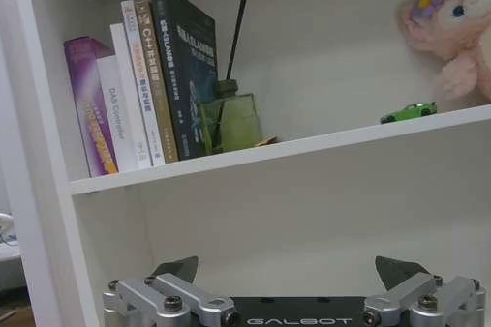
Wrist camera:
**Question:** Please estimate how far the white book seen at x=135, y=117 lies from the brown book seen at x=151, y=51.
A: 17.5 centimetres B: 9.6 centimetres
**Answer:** B

